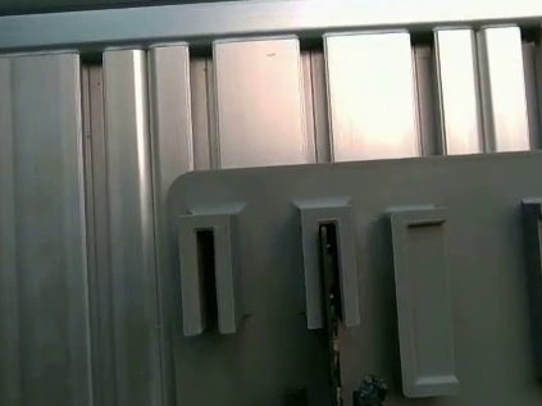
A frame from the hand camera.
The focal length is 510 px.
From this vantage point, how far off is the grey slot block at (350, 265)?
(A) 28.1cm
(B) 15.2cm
(B)
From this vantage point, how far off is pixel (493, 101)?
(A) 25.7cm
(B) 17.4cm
(B)
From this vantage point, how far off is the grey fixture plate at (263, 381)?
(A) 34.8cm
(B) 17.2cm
(B)
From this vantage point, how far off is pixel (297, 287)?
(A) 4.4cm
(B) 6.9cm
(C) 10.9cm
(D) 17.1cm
(D)
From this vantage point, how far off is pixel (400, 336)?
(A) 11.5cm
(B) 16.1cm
(B)
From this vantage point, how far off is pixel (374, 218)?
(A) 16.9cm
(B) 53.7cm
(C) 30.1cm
(A)
